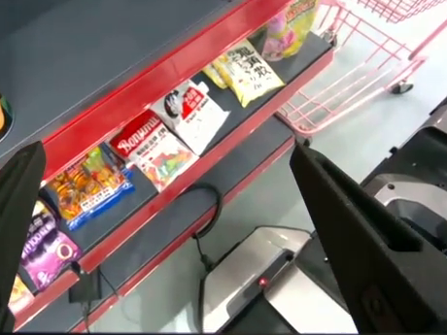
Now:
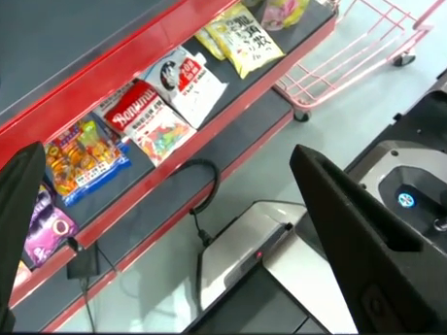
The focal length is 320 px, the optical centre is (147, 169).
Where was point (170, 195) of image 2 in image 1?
[173, 219]
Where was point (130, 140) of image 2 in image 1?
[134, 166]
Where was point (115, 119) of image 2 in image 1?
[120, 146]
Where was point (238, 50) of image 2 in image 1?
[240, 80]
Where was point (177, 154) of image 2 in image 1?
[180, 180]
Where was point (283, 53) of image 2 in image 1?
[283, 83]
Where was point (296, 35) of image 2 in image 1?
[296, 65]
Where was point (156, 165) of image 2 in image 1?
[160, 190]
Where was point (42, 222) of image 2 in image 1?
[46, 246]
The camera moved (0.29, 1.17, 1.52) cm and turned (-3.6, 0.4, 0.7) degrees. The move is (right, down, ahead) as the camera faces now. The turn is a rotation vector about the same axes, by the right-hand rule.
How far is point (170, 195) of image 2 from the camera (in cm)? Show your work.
Same point in image 1: (173, 219)
Lens distortion: small
Without the rotation = (173, 219) rotated by (3.6, -0.4, -0.7) degrees = (171, 198)
Parallax in y = 198 - 195 = 3 px, too small to triangulate
Estimated depth ≈ 108.8 cm
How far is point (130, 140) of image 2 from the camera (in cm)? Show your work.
Same point in image 1: (134, 166)
Lens distortion: small
Without the rotation = (134, 166) rotated by (3.6, -0.4, -0.7) degrees = (132, 146)
Parallax in y = 146 - 140 = 6 px, too small to triangulate
Estimated depth ≈ 70.8 cm
